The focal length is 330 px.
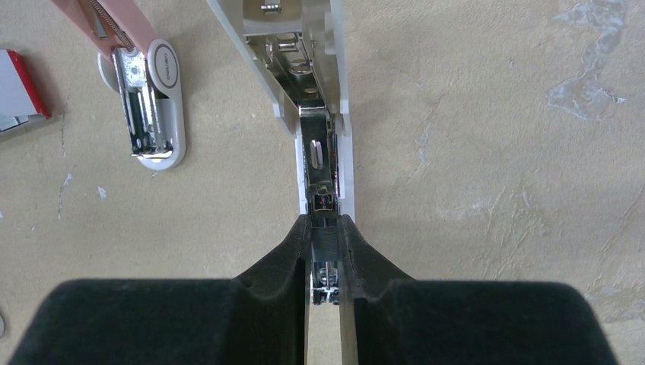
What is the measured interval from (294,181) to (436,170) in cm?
7.8

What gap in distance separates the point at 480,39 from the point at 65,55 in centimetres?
22.1

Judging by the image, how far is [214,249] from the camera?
197 mm

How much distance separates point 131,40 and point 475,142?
0.566 ft

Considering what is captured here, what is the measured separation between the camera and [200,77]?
0.18 m

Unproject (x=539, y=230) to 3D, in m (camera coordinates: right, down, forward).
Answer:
(0.116, 0.024, 0.181)

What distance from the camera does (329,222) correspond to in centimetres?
15.5

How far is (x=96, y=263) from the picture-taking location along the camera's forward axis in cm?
20.4

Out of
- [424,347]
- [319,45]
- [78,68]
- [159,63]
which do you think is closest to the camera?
[424,347]

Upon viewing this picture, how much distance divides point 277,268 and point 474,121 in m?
0.14

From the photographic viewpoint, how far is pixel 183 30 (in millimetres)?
173

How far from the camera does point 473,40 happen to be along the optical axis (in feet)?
0.54

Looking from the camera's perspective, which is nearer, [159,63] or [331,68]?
[331,68]

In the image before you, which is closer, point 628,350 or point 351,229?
point 351,229

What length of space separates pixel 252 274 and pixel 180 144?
0.12 metres

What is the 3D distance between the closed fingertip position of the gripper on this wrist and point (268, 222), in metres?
0.05

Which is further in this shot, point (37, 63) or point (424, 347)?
point (37, 63)

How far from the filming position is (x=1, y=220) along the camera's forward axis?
0.20 m

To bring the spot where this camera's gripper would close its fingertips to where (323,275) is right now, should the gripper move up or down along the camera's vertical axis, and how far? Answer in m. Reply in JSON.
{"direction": "down", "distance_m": 0.028}

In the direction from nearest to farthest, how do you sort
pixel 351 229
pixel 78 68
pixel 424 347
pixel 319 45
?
pixel 424 347
pixel 319 45
pixel 351 229
pixel 78 68

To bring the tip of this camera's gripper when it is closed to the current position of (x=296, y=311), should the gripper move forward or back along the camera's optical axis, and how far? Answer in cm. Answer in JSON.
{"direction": "back", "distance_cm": 8.2}

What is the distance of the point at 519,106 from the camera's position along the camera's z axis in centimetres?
16.9

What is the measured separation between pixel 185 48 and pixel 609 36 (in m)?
0.21

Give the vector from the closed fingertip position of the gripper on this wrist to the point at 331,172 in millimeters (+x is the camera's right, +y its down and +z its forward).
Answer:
(3, -22, 0)

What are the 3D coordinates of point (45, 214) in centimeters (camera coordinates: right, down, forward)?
(-17.4, 1.6, 20.0)

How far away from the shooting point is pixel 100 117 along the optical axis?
185 millimetres

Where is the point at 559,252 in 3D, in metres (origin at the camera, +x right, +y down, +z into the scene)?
(0.129, 0.036, 0.182)
